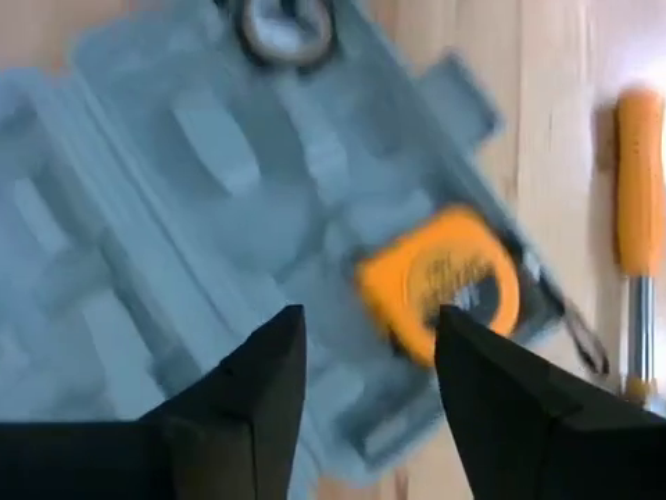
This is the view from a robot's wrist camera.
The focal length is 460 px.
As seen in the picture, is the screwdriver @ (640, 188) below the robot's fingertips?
no
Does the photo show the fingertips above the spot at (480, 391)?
yes
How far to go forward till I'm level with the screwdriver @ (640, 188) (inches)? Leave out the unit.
5.0
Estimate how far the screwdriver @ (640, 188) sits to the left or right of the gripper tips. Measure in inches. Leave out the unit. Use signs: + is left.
-5.6
